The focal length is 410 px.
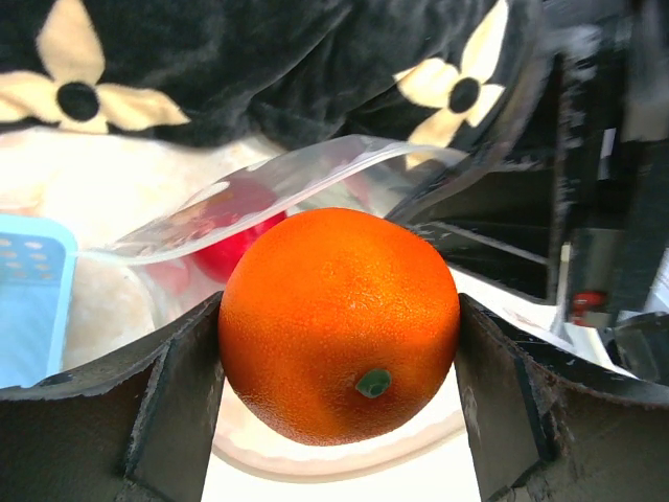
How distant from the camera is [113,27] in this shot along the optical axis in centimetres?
28.7

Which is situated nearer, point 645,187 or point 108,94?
point 645,187

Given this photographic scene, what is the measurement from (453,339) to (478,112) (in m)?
0.34

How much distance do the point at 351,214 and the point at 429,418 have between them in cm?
31.6

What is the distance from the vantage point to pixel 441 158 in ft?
0.50

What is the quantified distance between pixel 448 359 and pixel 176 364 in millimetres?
73

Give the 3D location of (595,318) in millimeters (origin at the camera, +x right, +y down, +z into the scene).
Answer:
(84, 22, 133)

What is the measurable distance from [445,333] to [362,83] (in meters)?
0.31

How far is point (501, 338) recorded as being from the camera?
10.0cm

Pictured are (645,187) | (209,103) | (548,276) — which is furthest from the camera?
(209,103)

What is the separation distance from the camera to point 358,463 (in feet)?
1.10

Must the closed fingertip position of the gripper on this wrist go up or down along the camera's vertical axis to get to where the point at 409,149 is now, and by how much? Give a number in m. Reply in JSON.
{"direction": "up", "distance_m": 0.056}

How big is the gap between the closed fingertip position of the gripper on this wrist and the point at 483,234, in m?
0.06

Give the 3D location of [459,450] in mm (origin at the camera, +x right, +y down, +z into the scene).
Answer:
(113, 188, 383)

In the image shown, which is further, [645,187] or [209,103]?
[209,103]

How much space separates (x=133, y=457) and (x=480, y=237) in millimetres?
128

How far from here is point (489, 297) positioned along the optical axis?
1.523 feet

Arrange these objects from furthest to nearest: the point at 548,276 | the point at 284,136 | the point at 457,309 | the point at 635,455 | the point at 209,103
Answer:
1. the point at 284,136
2. the point at 209,103
3. the point at 548,276
4. the point at 457,309
5. the point at 635,455

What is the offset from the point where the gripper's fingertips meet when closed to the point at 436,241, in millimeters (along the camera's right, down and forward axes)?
(40, -24, 25)

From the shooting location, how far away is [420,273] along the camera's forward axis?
0.369 feet

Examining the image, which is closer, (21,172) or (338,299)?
(338,299)

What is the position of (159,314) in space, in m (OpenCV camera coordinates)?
(-0.140, 0.048, 0.315)

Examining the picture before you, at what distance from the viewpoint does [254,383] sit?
0.350 ft

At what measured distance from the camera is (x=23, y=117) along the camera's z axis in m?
0.32

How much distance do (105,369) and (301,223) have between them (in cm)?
5.9

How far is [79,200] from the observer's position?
0.32m

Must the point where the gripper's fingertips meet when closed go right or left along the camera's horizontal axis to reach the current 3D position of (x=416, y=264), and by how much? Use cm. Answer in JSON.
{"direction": "right", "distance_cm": 2.0}
